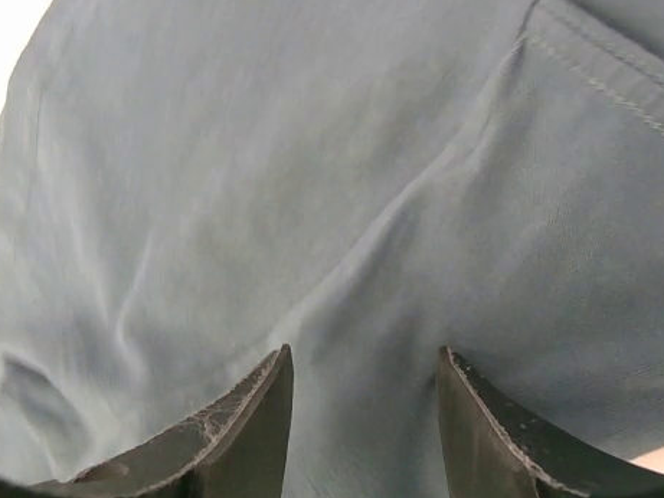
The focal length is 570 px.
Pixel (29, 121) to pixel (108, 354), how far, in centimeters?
10.9 centimeters
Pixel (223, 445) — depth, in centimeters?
8.4 centimeters
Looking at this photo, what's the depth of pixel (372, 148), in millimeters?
158 millimeters
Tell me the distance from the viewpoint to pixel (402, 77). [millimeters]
153 millimeters
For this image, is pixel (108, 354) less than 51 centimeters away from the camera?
Yes
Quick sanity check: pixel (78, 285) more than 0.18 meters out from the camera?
Yes
